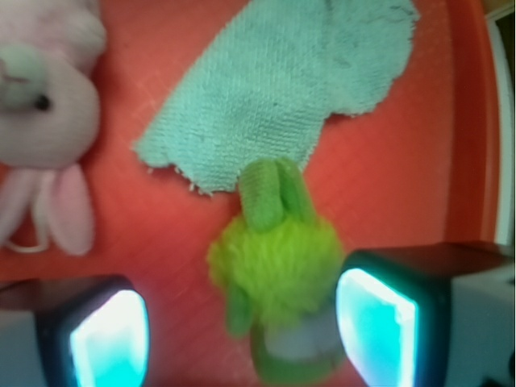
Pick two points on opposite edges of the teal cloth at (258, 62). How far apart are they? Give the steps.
True size: about 5.2 cm
Opposite edges: (224, 28), (322, 126)
Size in the image = sqrt((322 - 224)^2 + (126 - 28)^2) = 139 px
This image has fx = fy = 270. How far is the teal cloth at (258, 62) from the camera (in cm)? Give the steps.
Distance = focal length * true size / size in the image = 270 * 5.2 / 139 = 10.1 cm
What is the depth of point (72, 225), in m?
0.08
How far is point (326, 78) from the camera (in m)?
0.10
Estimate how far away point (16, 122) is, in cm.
6.7
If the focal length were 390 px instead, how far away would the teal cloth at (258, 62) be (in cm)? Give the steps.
Distance = focal length * true size / size in the image = 390 * 5.2 / 139 = 14.6 cm
